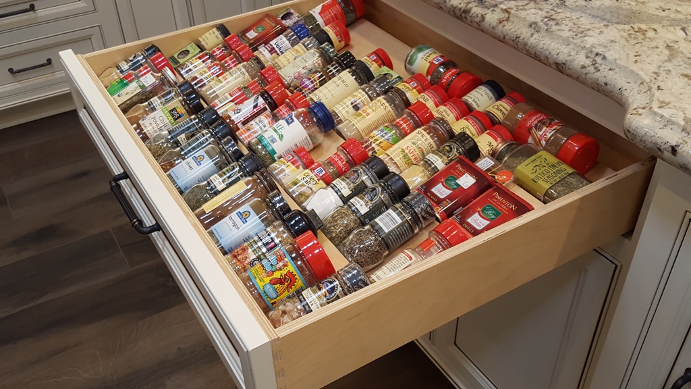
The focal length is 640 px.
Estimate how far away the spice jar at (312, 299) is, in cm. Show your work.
Edges: (268, 319), (365, 271)
Actual size ≈ 13.0 cm
Size in the image = √((365 - 268)² + (319 - 271)²) = 108 px
Distance from the camera = focal length × actual size / size in the image = 640 × 13.0 / 108 = 77.0 cm
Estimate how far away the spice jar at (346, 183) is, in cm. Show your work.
Edges: (306, 209), (383, 160)
Actual size ≈ 13.2 cm
Size in the image = √((383 - 306)² + (209 - 160)²) = 91 px
Distance from the camera = focal length × actual size / size in the image = 640 × 13.2 / 91 = 92.8 cm
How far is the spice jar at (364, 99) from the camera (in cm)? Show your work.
Edges: (332, 118), (393, 75)
Actual size ≈ 12.4 cm
Size in the image = √((393 - 332)² + (118 - 75)²) = 75 px
Distance from the camera = focal length × actual size / size in the image = 640 × 12.4 / 75 = 105.8 cm
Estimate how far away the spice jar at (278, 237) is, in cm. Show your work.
Edges: (227, 260), (317, 216)
Actual size ≈ 13.2 cm
Size in the image = √((317 - 227)² + (260 - 216)²) = 100 px
Distance from the camera = focal length × actual size / size in the image = 640 × 13.2 / 100 = 84.5 cm
